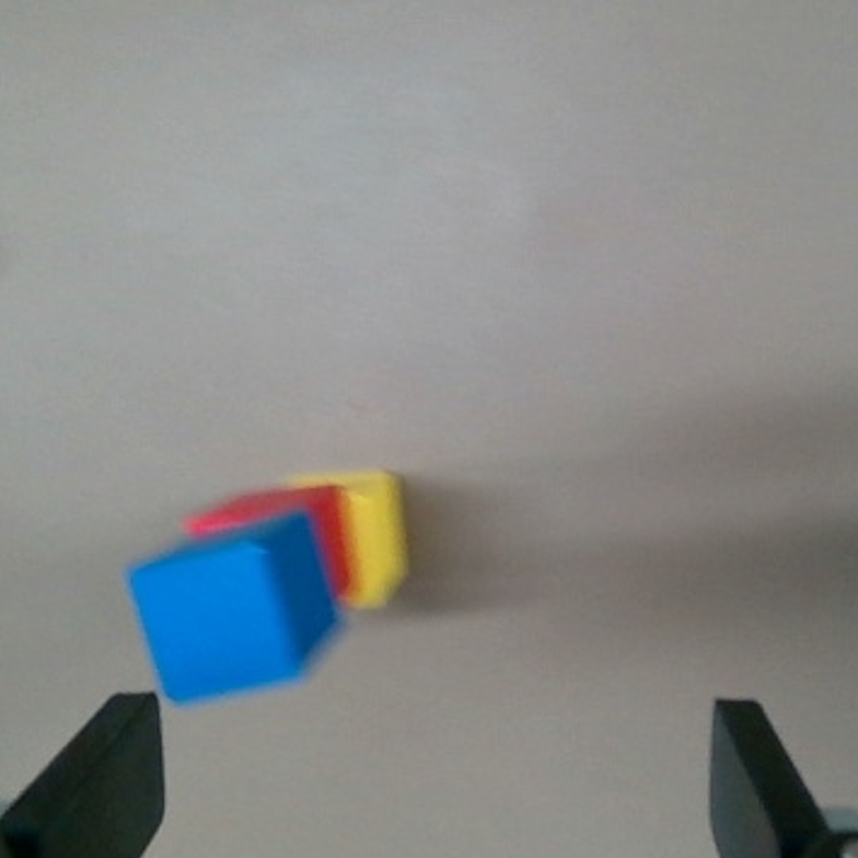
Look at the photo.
Please estimate how far the blue block at (x=235, y=610) lies ahead of the gripper tips along its pointing axis.
=> 14.1 cm
am i left of the blue block at (x=235, y=610)
Write 1 for yes and 0 for no.
=> 0
